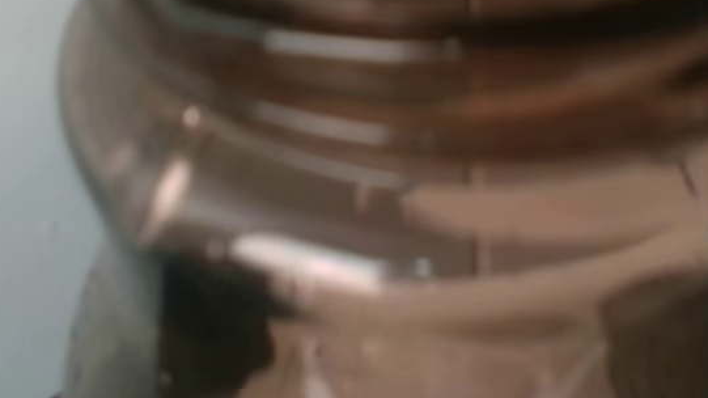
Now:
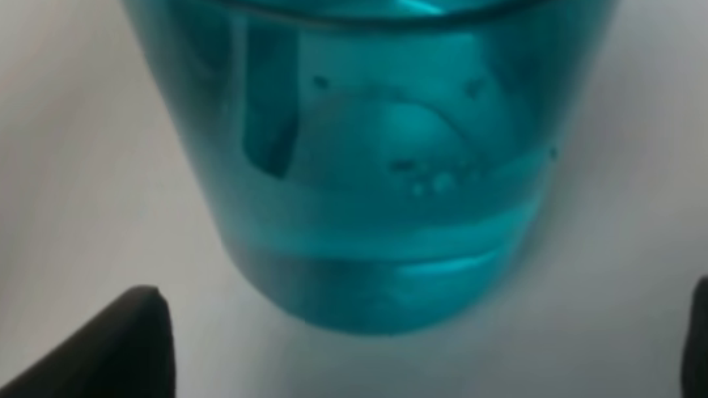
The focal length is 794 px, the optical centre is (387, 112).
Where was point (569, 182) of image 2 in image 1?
out of view
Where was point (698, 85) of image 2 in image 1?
out of view
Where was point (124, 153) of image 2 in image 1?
out of view
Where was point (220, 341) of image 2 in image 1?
out of view
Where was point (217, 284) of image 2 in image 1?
out of view
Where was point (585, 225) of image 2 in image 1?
out of view
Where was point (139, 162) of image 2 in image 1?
out of view
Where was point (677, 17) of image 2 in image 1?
out of view
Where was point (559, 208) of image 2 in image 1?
out of view
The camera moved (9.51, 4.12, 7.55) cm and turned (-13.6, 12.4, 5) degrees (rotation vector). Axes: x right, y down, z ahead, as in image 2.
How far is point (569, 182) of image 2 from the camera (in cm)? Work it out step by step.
In image 1: out of view, so can't triangulate
Depth ≈ 17.8 cm
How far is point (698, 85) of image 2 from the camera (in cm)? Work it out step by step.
In image 1: out of view, so can't triangulate
Depth ≈ 19.6 cm
